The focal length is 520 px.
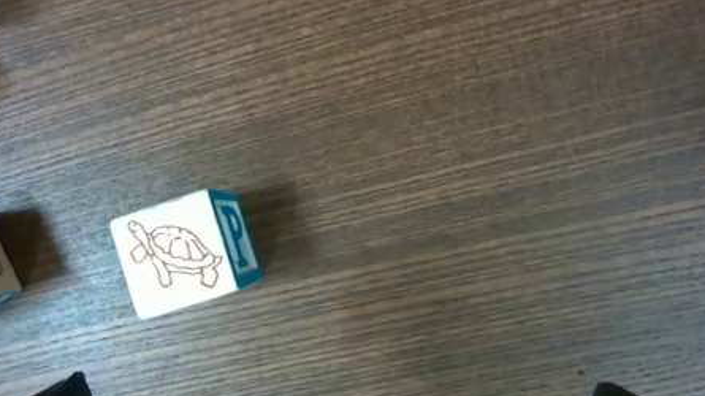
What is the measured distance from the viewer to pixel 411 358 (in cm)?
16.5

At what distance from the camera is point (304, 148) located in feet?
0.56

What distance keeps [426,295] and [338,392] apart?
1.70 inches

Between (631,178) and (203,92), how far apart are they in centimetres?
14.1

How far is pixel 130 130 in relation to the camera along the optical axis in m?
0.17

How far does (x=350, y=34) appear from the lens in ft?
0.56

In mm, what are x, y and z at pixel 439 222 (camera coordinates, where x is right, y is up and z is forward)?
(28, -8, 166)

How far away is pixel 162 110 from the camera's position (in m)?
0.17

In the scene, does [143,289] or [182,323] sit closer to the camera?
[143,289]

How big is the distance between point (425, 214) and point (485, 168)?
0.02 metres

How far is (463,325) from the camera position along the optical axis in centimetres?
16.4

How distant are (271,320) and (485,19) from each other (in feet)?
0.39

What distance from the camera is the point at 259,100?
17.1 cm

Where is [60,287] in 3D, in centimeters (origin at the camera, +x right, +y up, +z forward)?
(-10.1, -3.1, 17.4)

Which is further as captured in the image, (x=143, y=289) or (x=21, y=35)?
(x=21, y=35)

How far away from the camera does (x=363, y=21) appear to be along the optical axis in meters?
0.17
